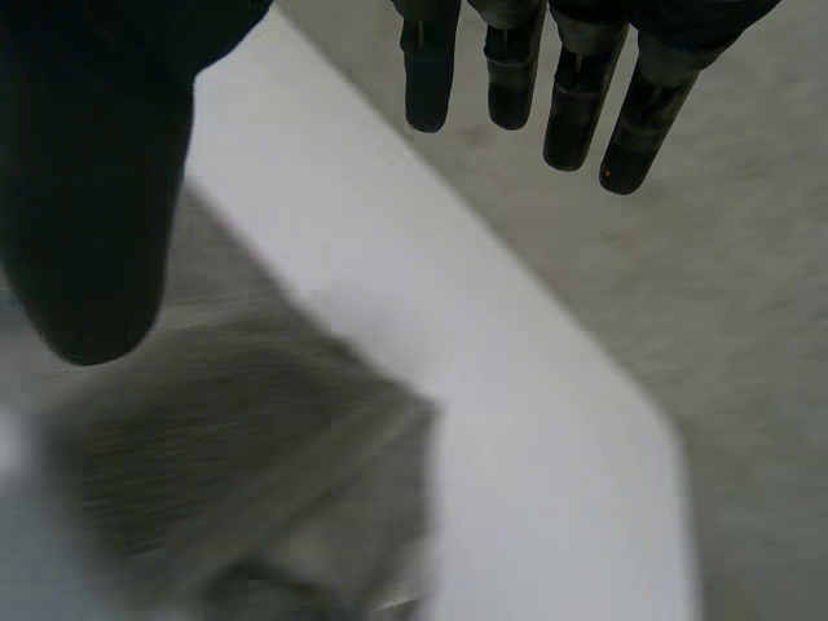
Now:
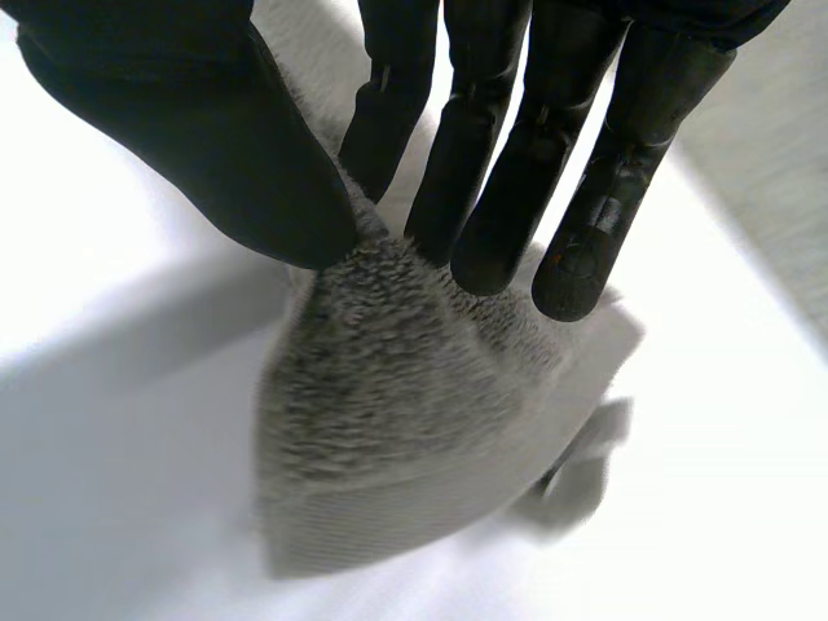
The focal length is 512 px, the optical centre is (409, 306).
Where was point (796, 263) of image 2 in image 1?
[605, 319]
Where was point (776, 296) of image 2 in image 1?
[593, 354]
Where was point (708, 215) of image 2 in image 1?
[523, 291]
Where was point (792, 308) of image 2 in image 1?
[608, 361]
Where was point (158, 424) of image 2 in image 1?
out of view
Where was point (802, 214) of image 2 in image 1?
[600, 278]
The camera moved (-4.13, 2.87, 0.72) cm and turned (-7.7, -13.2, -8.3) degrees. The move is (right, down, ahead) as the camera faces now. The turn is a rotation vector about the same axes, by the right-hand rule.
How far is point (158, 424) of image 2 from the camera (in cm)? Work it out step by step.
Same point in image 1: out of view, so can't triangulate
Depth by eye ~ 17.9 cm
